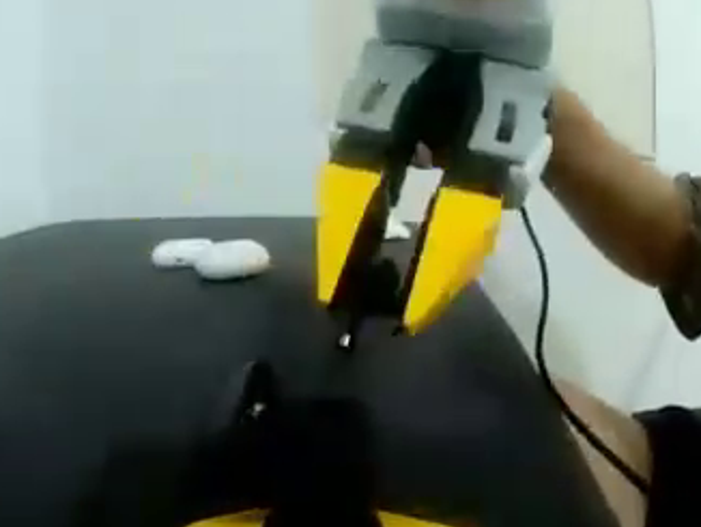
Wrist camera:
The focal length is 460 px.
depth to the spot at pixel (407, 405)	7.4 inches
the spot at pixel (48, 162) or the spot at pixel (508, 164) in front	the spot at pixel (508, 164)
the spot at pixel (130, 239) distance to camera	20.5 inches
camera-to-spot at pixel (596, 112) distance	26.1 inches
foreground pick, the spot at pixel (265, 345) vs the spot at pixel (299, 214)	the spot at pixel (265, 345)
